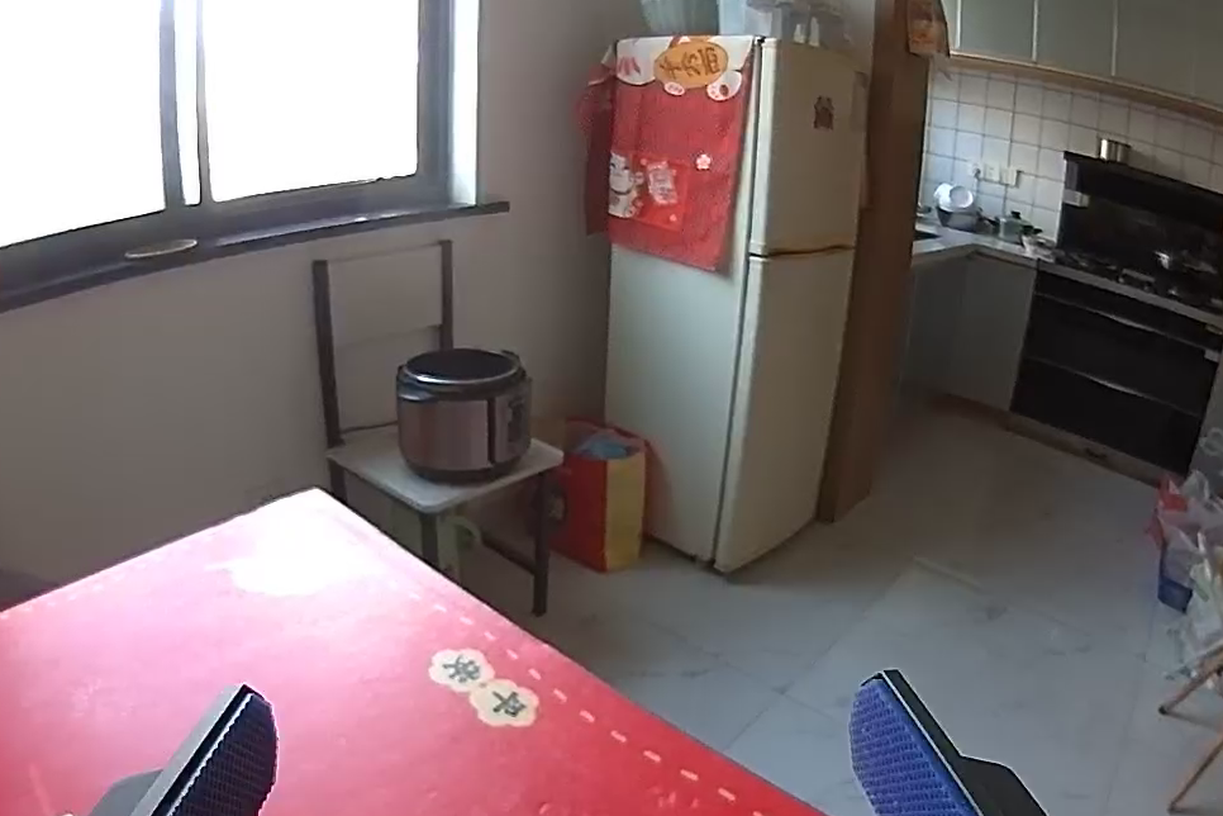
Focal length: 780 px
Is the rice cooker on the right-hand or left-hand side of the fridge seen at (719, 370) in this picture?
Left.
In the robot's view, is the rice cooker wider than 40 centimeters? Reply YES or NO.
NO.
